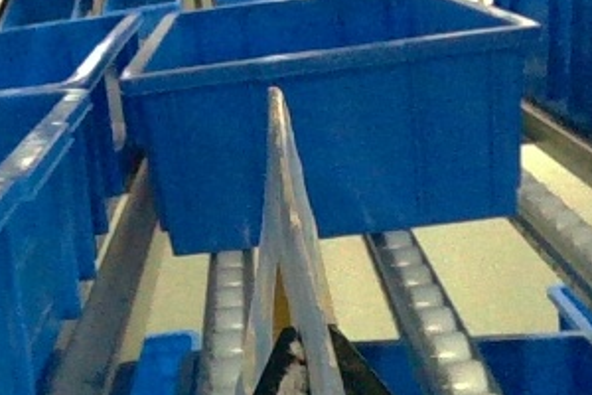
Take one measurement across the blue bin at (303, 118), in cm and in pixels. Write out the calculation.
Actual size ≈ 33.7 cm
Opposite edges: (133, 140), (519, 91)
Size in pixels = √((519 - 133)² + (140 - 91)²) = 389 px
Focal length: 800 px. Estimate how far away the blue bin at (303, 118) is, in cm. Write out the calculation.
Depth = focal length × actual size / size in pixels = 800 × 33.7 / 389 = 69.3 cm
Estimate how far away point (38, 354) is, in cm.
48.1
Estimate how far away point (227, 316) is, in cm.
63.1
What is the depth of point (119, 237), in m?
0.71
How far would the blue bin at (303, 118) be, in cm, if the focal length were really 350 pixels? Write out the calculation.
Depth = focal length × actual size / size in pixels = 350 × 33.7 / 389 = 30.3 cm
